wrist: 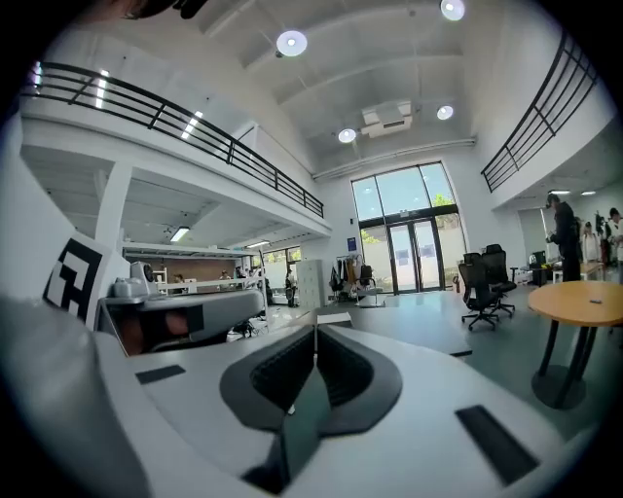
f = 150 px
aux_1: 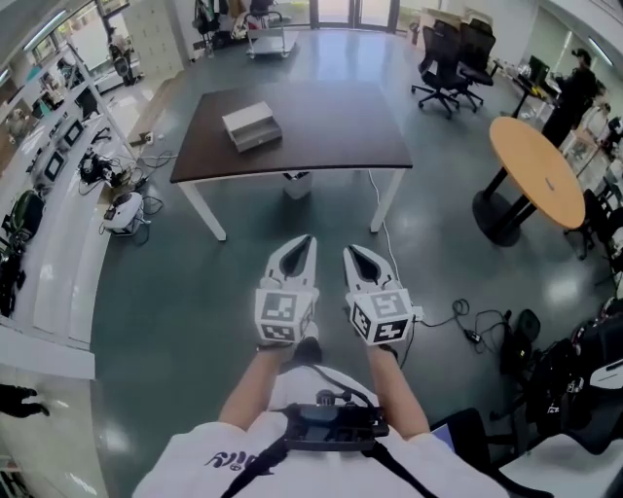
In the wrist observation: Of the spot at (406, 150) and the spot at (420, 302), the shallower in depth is the spot at (420, 302).
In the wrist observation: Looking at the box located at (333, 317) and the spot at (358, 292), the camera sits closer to the box located at (333, 317).
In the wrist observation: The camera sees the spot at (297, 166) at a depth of 16 ft.
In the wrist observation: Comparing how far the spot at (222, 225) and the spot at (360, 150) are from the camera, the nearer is the spot at (222, 225).
